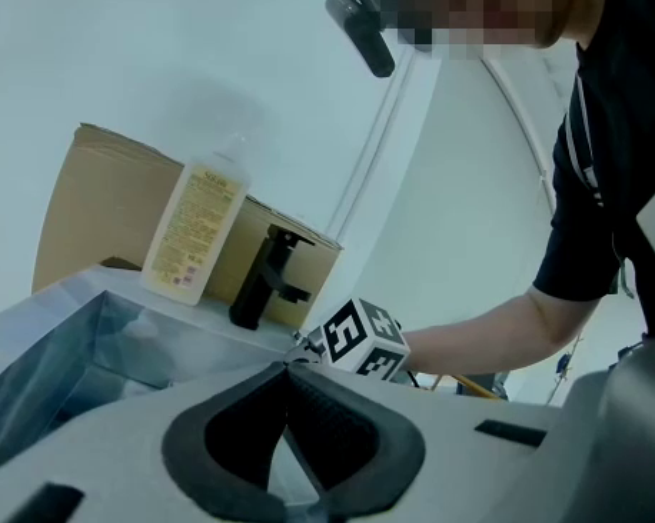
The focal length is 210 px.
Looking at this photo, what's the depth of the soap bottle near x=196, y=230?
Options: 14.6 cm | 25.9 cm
25.9 cm
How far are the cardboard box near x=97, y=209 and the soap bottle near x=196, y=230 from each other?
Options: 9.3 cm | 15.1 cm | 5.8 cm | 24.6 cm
24.6 cm
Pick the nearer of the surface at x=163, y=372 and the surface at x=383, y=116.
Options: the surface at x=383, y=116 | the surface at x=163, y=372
the surface at x=163, y=372
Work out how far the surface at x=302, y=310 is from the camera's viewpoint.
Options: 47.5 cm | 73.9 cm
47.5 cm
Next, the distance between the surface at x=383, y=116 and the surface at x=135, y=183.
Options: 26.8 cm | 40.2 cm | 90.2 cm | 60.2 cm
60.2 cm
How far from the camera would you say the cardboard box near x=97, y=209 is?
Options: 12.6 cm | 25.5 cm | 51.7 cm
25.5 cm
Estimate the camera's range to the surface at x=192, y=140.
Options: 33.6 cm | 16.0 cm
33.6 cm
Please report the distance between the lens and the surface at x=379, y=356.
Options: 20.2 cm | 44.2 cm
20.2 cm
